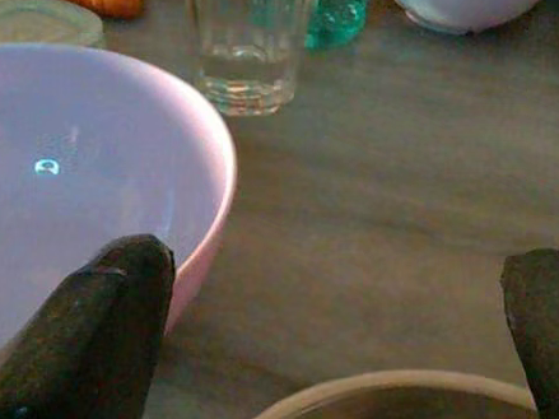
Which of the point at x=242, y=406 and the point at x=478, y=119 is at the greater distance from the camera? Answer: The point at x=478, y=119
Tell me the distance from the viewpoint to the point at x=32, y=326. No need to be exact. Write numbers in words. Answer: Six centimetres
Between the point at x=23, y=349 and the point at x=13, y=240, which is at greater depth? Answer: The point at x=13, y=240
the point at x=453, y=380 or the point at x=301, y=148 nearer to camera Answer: The point at x=453, y=380
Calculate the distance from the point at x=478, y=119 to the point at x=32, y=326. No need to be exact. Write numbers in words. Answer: Twenty-seven centimetres
